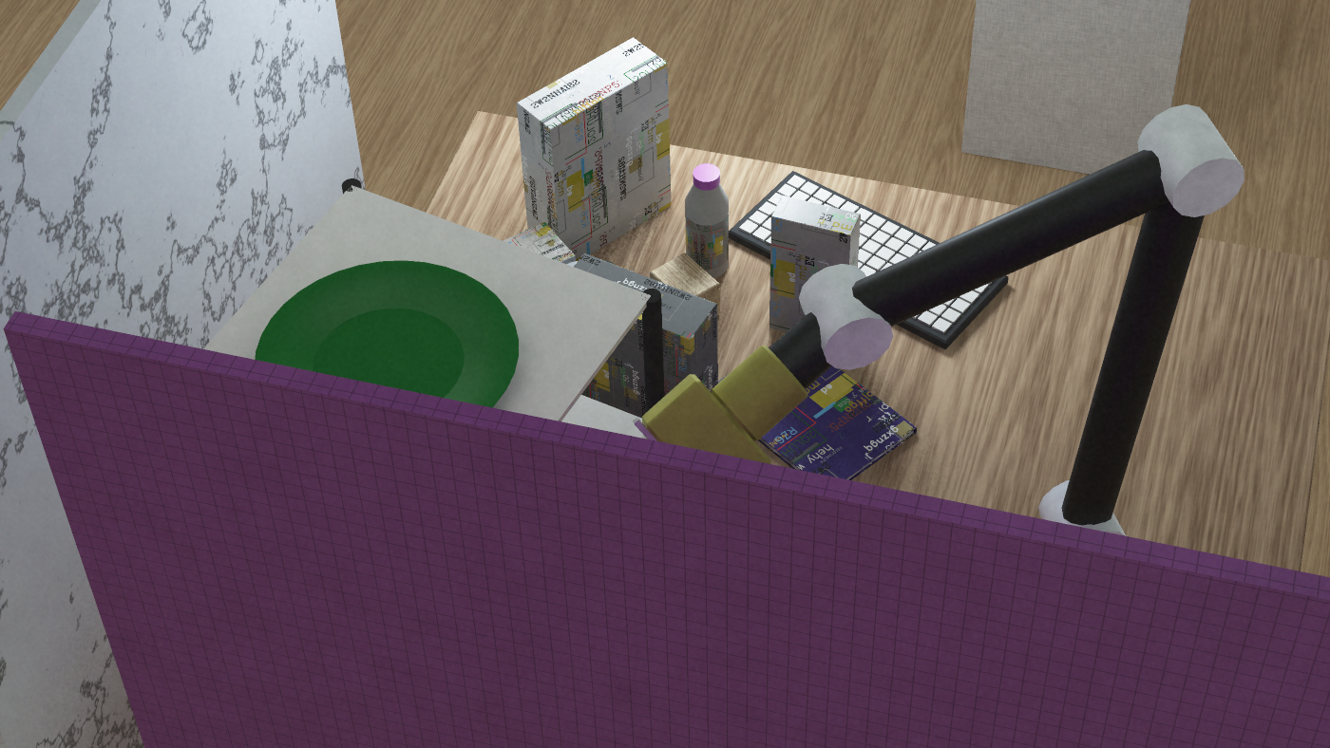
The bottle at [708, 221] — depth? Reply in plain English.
Roughly 2.59 m.

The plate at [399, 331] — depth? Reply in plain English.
Roughly 2.10 m.

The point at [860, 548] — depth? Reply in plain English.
Roughly 1.72 m.

